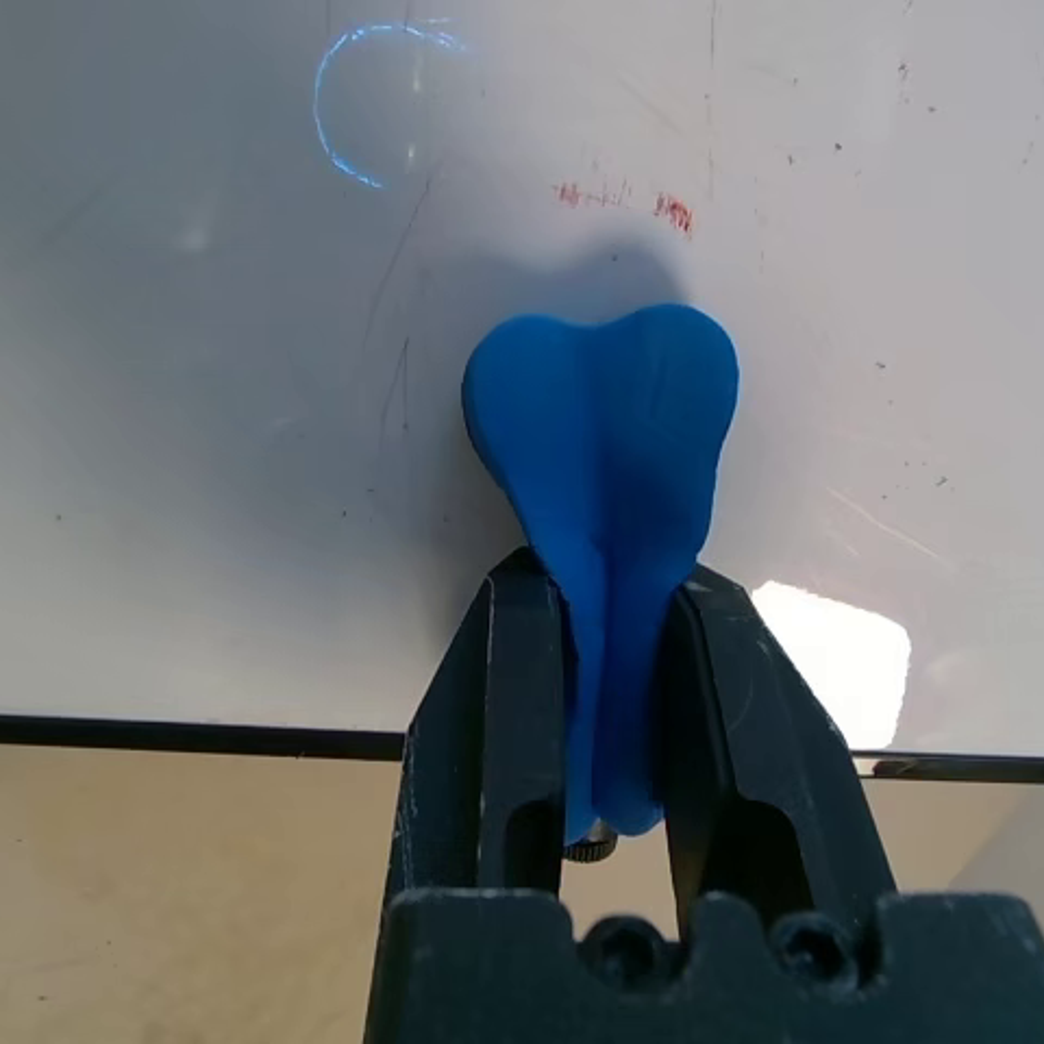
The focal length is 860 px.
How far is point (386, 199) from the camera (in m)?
0.119
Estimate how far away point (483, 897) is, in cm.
6.2
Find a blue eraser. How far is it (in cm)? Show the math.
Pixel: (599, 425)
Edge pixels: (595, 326), (638, 831)
Size in the image = sqrt((638 - 595)^2 + (831 - 326)^2) = 507 px
Physical size ≈ 6.8 cm
Distance from the camera = focal length * physical size / size in the image = 860 * 6.8 / 507 = 11.5 cm
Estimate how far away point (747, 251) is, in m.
0.126
